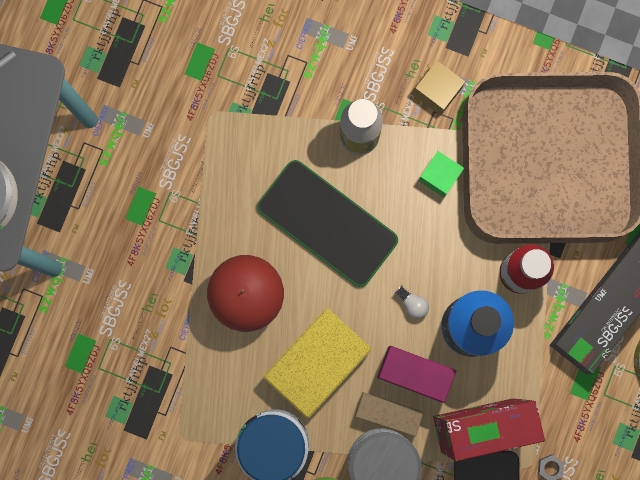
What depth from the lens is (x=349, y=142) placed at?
59.17 inches

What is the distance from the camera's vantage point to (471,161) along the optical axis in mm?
1500

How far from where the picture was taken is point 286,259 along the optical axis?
61.13 inches

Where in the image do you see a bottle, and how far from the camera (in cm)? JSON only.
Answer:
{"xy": [477, 324], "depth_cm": 140.0}

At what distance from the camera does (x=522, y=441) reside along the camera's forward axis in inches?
53.70

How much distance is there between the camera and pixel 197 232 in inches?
61.26

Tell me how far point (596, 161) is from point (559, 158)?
1.64 inches

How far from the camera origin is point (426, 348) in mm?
1542

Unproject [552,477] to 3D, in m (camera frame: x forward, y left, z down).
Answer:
(1.515, -0.253, 0.259)

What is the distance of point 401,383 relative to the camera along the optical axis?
1481mm

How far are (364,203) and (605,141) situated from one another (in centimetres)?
27.9

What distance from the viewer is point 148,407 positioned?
153.7 centimetres

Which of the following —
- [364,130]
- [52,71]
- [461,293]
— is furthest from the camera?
[461,293]

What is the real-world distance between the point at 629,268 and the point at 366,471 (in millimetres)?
365

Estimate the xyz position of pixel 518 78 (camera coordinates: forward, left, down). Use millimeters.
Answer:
(1521, -217, -177)

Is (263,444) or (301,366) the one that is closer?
(263,444)

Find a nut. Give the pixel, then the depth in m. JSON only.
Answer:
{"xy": [558, 471], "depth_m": 1.518}

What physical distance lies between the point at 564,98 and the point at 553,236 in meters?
0.175

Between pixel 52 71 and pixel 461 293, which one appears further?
pixel 461 293
